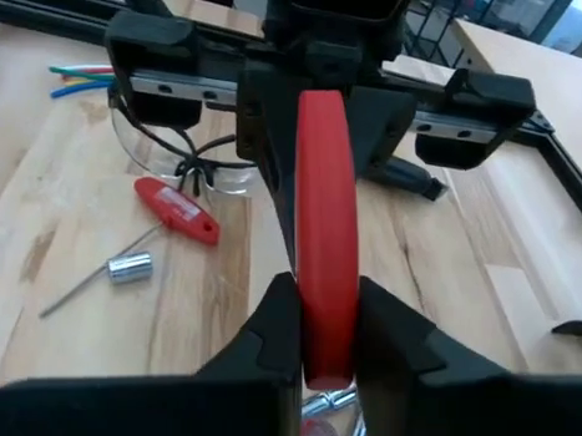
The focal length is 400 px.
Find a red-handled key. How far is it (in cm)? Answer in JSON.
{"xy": [185, 218], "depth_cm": 29.6}
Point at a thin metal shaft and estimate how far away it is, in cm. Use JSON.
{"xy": [71, 293], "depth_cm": 24.6}
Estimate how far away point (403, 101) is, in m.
0.16
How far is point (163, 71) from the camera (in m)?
0.18
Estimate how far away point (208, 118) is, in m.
0.40
